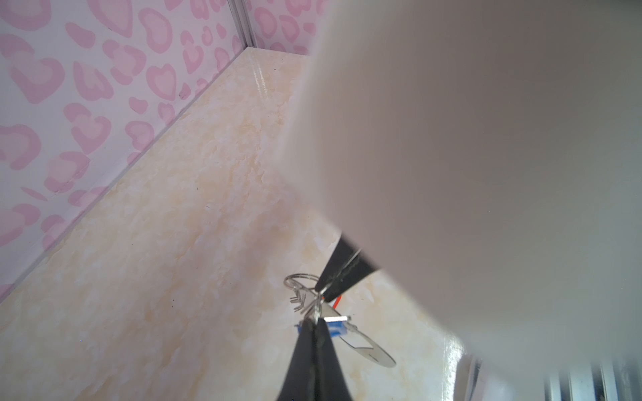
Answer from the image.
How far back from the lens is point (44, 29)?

13.2in.

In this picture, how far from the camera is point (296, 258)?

13.1in.

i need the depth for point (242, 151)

17.8in.

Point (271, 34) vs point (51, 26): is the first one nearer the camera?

No.

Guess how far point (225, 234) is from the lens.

14.3in.

